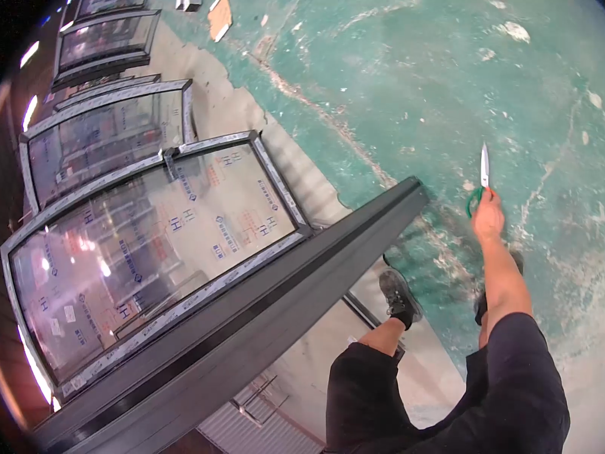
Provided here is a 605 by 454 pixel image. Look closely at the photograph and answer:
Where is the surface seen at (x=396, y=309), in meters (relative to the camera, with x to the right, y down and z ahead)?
(0.357, 0.316, 0.802)

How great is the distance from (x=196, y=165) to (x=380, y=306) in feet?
4.975

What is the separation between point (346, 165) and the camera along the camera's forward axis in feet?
2.754

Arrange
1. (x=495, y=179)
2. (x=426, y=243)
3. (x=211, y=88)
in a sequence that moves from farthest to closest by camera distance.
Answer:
(x=211, y=88) > (x=426, y=243) > (x=495, y=179)

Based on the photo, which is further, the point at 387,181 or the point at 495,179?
the point at 387,181

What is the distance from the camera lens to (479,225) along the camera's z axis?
1.541 ft

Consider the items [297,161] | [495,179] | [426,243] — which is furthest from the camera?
[297,161]

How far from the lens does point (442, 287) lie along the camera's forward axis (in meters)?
0.741

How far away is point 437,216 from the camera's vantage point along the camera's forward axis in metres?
0.663

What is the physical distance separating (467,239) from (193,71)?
73.07 inches

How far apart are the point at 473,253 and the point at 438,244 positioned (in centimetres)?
13.5

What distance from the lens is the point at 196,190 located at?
1708 millimetres

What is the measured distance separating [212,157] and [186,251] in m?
1.593

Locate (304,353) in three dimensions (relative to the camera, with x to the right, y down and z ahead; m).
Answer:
(-0.007, 0.984, 1.628)

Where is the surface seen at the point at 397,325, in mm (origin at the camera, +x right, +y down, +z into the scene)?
(327, 344, 711)

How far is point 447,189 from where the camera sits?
610 mm

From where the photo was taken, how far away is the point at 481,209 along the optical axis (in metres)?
0.485

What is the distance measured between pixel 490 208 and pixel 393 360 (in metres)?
0.488

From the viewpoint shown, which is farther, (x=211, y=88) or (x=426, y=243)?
(x=211, y=88)

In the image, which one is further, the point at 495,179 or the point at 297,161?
the point at 297,161

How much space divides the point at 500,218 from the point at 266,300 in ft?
2.014

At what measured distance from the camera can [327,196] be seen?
0.952 meters

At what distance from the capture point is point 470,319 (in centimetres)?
69.2
